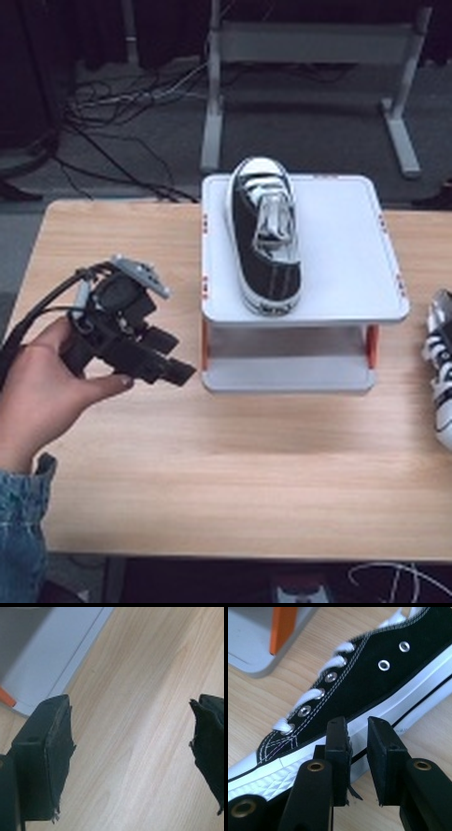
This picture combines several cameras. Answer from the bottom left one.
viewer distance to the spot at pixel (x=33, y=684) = 0.267 m
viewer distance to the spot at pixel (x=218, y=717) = 0.094 m
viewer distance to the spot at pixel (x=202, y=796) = 0.278 m
